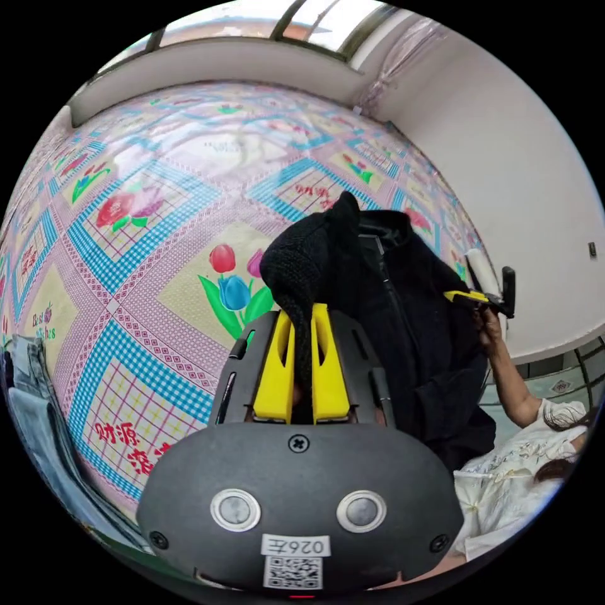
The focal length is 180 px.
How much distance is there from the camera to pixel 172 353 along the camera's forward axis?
0.558 feet

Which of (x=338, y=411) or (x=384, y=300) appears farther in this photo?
(x=384, y=300)

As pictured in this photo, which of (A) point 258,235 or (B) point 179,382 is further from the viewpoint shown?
(A) point 258,235

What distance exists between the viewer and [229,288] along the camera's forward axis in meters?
0.22

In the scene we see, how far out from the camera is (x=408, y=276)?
0.31m

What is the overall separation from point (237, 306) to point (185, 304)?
6.8cm

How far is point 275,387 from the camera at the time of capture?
0.07 metres

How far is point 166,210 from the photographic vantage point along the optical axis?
210 millimetres

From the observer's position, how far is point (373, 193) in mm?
421

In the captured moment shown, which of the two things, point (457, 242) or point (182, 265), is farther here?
point (457, 242)

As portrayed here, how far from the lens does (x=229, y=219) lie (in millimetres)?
245

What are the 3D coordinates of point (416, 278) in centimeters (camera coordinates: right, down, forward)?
(22.8, -5.9, 31.6)

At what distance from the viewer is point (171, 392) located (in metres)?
0.16

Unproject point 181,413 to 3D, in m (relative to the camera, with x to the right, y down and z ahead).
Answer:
(-0.142, 0.123, 0.153)

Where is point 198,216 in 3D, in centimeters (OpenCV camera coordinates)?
(-16.7, -14.3, 22.8)

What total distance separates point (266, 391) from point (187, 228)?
0.27m

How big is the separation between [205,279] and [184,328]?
6.7 centimetres

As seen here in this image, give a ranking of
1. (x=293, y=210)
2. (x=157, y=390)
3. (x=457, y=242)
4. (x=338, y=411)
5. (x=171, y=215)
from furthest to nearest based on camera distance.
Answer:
(x=457, y=242) → (x=293, y=210) → (x=171, y=215) → (x=157, y=390) → (x=338, y=411)

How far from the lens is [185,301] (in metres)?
0.19

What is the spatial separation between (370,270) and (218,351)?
0.835 ft

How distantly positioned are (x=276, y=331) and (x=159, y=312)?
7.17 inches

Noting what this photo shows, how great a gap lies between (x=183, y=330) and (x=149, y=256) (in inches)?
4.85

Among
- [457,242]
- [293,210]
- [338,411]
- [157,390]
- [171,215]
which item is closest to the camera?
[338,411]
